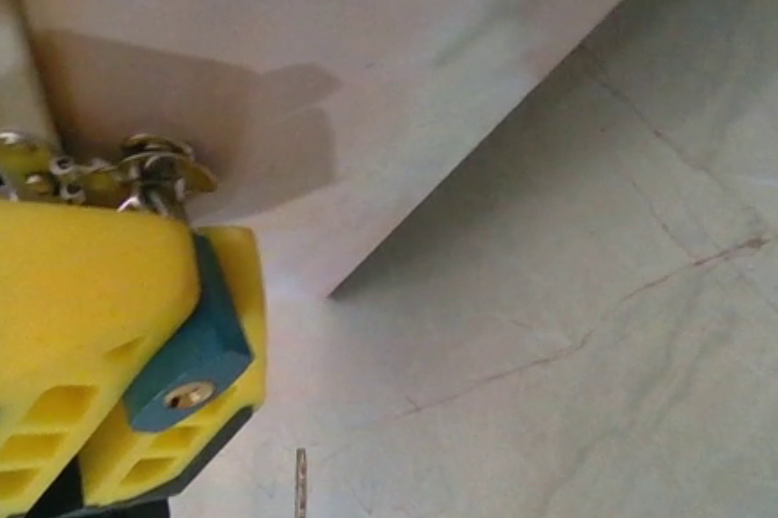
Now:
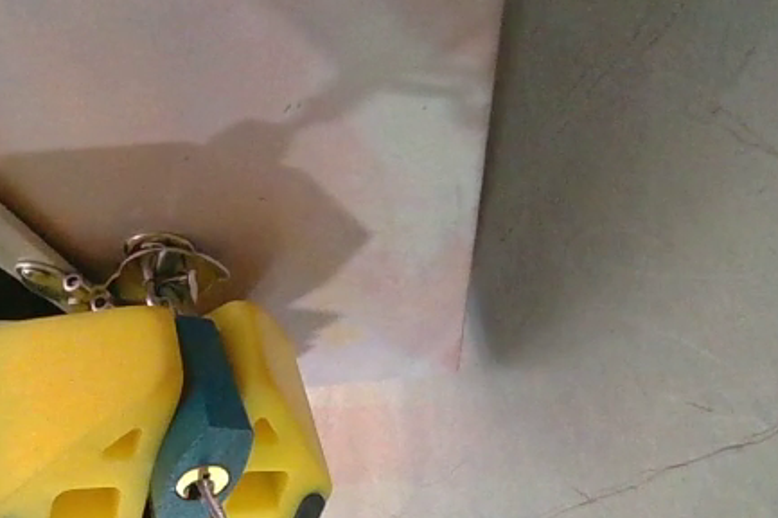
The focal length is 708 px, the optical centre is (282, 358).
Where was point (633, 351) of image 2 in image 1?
[475, 272]
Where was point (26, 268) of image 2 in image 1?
moved
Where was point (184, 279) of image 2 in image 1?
moved
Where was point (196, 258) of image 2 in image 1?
moved
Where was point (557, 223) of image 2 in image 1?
hidden
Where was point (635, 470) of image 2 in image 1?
[459, 381]
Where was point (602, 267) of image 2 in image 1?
[462, 191]
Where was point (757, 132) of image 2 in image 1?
[609, 74]
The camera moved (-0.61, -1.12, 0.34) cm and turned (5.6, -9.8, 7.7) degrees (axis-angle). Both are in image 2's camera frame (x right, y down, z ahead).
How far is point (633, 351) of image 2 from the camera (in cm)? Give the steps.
Same point in image 1: (475, 272)
Lens distortion: small
Without the rotation = (475, 272) rotated by (-5.6, 9.8, -7.7) degrees = (600, 304)
Disparity in y = 304 - 351 = -47 px
Pixels from centre = 304 - 358 = -54 px
Depth = (focal length * move down - pixels from centre * move ahead) / disparity = (708 * (-1.12) - (-54) * 0.34) / (-47) = (-792.96 - (-18.36)) / (-47) = -774.6 / (-47) = 16.5 cm
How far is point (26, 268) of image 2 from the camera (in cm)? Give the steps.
Same point in image 1: it moved, so can't triangulate
Estimated depth ≈ 11.5 cm
